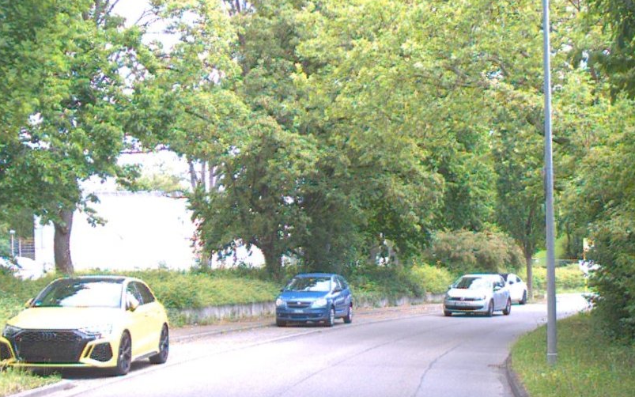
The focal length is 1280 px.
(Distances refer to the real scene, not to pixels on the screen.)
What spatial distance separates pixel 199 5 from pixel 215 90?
9269 millimetres

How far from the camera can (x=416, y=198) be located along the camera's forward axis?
4452 centimetres

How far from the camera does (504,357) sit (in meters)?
24.8

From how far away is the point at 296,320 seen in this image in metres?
36.4

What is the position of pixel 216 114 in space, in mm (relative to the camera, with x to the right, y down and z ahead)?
(-2692, -2111, 34014)

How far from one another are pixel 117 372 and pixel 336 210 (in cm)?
3055

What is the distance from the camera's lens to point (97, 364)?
18242 mm

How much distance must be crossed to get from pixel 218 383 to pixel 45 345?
2.51 metres

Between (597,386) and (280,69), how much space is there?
28.7 metres

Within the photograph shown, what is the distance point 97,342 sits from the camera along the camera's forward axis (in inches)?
719

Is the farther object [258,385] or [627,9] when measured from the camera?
[258,385]

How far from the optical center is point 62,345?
18.0 metres

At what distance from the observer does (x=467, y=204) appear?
5425cm

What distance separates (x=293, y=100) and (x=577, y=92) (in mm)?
19853

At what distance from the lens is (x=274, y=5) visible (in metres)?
48.7

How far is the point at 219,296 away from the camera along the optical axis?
37271mm

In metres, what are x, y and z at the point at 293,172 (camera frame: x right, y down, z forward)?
(-0.75, -0.77, 40.42)

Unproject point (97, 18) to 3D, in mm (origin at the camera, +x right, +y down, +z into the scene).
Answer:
(-6098, -4755, 35803)

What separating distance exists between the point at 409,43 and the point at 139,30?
9106mm
